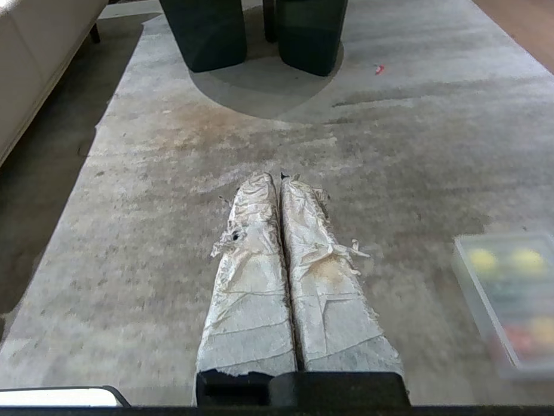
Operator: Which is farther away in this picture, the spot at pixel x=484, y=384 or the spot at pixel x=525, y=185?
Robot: spot at pixel x=525, y=185
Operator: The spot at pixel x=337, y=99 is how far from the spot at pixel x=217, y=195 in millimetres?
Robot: 554
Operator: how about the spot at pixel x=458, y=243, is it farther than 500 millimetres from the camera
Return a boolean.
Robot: True
